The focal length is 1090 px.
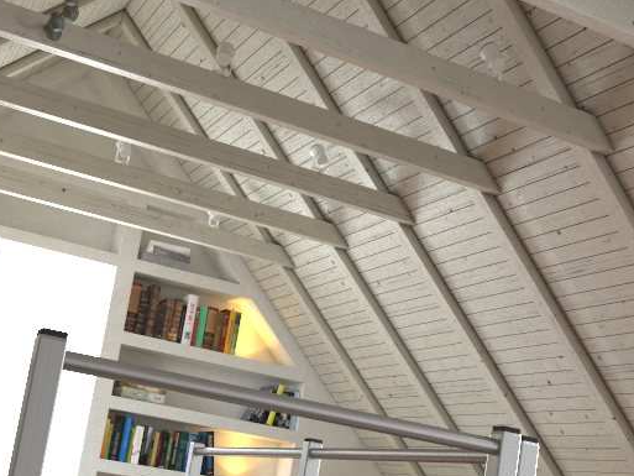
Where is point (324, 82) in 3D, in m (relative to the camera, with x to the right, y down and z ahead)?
(0.03, -0.60, 4.33)

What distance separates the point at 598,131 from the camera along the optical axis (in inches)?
129

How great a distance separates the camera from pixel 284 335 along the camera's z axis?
233 inches

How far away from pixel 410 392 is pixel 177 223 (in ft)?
4.52

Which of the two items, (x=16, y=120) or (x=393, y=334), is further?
(x=16, y=120)

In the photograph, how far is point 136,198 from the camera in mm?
5714

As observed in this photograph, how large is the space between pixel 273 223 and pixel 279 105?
51.0 inches

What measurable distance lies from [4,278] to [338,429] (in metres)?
1.94

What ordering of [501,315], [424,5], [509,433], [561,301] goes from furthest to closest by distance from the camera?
[501,315], [561,301], [424,5], [509,433]

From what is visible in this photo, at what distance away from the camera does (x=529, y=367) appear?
4.28 meters

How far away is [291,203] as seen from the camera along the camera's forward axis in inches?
201

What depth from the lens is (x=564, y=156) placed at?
3.48m

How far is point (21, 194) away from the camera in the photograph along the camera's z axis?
4935mm

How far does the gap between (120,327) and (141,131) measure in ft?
6.07

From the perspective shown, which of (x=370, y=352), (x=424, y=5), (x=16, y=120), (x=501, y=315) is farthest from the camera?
(x=16, y=120)

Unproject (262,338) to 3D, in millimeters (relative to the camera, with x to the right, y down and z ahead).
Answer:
(-303, 562, 6069)

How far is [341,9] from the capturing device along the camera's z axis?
13.1ft

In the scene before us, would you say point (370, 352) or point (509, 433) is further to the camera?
point (370, 352)

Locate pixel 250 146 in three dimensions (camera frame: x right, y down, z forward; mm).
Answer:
(-306, -415, 5111)

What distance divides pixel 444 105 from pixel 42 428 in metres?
2.77

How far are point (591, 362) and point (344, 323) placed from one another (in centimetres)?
167

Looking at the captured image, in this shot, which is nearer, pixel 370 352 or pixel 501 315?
pixel 501 315

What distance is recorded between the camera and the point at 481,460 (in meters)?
1.68
